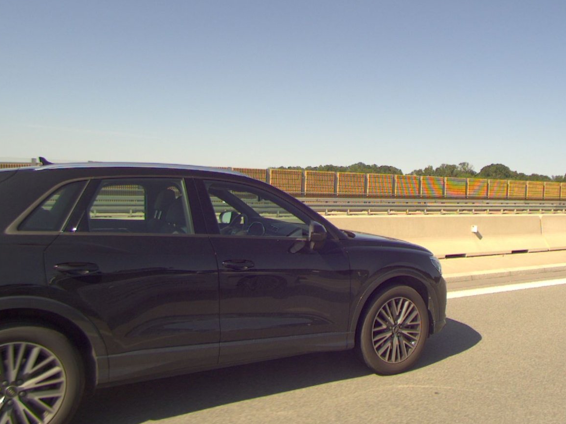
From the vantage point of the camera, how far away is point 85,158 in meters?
20.2

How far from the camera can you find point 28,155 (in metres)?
19.2

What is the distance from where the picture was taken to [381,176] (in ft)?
88.7

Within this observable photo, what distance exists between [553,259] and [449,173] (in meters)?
20.9

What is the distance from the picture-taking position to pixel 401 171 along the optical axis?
27.7 m

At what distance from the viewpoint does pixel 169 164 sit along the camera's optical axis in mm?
21580

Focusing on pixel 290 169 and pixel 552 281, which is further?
pixel 290 169

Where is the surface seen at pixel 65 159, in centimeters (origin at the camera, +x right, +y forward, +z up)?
(-860, 1968, 207)

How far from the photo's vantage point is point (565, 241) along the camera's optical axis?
1113cm

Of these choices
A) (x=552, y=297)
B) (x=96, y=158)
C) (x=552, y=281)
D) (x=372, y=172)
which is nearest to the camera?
(x=552, y=297)

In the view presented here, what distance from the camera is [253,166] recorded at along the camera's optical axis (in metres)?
23.4

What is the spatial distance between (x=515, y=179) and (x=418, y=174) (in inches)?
352

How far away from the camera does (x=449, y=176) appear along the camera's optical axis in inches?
1157

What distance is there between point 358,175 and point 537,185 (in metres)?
16.0

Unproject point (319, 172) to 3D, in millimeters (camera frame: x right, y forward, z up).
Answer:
(1985, 25079, 2055)

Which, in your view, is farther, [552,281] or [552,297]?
[552,281]

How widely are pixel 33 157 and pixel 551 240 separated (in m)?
18.3

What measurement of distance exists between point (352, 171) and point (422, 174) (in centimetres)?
518

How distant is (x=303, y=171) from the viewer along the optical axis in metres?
24.7

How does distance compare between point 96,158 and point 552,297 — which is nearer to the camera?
point 552,297

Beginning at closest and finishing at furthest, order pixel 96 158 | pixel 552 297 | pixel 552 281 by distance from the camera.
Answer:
pixel 552 297
pixel 552 281
pixel 96 158

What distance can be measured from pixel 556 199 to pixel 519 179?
4.75 meters

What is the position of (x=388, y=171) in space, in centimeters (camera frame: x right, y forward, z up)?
(613, 2718, 228)
